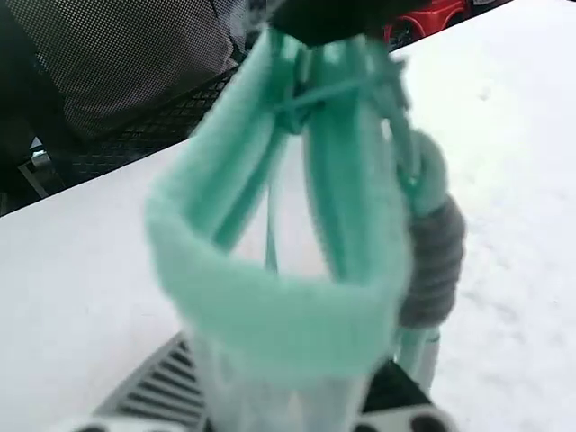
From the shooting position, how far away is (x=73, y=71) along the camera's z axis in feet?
2.702

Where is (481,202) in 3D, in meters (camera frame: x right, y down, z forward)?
(0.157, -0.012, 0.332)

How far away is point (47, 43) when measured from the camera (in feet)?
2.536

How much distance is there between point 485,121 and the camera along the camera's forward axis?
0.410 m

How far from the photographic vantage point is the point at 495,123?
0.406 metres

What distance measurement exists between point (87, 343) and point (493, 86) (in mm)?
474

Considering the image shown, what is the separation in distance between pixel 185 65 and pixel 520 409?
0.875m

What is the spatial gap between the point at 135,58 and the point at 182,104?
0.519 ft

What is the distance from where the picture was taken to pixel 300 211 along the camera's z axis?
0.364m

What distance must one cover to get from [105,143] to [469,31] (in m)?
0.637

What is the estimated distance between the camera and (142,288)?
332mm

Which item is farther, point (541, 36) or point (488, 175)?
point (541, 36)

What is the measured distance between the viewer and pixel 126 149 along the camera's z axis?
0.762 meters

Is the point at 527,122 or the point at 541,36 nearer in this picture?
the point at 527,122

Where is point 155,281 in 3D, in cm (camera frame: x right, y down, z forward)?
(-10.9, 5.3, 33.3)

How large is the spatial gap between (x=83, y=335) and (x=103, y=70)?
68.6 centimetres

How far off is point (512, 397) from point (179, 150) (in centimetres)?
39.7

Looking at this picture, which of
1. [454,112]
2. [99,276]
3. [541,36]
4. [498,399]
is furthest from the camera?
[541,36]

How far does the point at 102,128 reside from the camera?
0.906m

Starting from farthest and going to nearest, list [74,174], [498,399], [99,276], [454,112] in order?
[74,174], [454,112], [99,276], [498,399]

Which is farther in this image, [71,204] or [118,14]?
[118,14]

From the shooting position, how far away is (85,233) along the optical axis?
398mm

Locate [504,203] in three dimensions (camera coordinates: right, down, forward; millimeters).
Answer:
(172, -10, 325)
